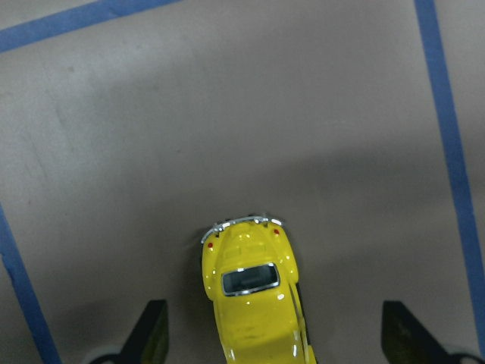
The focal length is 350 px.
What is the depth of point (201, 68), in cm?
17.8
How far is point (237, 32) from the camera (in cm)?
17.6
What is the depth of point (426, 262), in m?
0.197
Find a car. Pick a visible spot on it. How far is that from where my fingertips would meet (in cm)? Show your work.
Where the fingertips would meet: at (271, 309), depth ≈ 16.0 cm
Car: at (250, 269), depth ≈ 16.1 cm
Ahead = object depth - fingertip depth = 16.1 - 16.0 = 0.1 cm
Right of the fingertips ≈ -1.0 cm
Down from the fingertips ≈ -1.8 cm
Total distance = √(ahead² + right² + down²) = √(0.1² + (-1.0)² + (-1.8)²) = 2.1 cm
